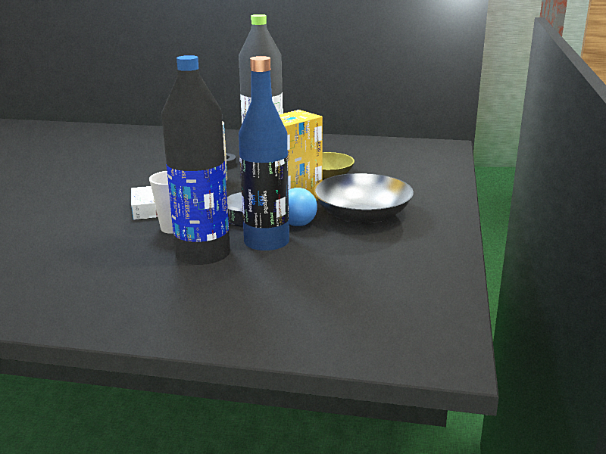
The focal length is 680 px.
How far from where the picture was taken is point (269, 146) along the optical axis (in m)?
1.031

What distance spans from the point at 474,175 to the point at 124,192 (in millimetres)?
710

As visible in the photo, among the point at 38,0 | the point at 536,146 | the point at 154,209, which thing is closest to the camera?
the point at 154,209

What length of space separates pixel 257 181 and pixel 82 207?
407 millimetres

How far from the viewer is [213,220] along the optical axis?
1.038 metres

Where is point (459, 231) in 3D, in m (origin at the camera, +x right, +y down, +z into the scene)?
(0.267, 0.007, 1.163)

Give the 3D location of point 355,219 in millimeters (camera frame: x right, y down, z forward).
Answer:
(89, -13, 1154)

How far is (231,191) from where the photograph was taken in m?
1.338

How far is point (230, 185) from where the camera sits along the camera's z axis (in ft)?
4.489

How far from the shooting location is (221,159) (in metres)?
1.019

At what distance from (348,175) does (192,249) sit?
0.372m

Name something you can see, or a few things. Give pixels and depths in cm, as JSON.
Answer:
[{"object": "ball", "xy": [301, 206], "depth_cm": 114.7}, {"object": "bottle", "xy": [263, 166], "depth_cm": 104.3}, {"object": "bowl", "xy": [363, 197], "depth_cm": 127.7}]

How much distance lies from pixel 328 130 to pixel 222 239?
2.505 feet

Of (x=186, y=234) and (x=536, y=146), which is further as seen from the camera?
(x=536, y=146)

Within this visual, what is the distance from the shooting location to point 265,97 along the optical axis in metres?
1.023

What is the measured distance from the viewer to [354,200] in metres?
1.272

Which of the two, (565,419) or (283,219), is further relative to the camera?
(283,219)

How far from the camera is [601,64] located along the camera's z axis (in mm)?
2404
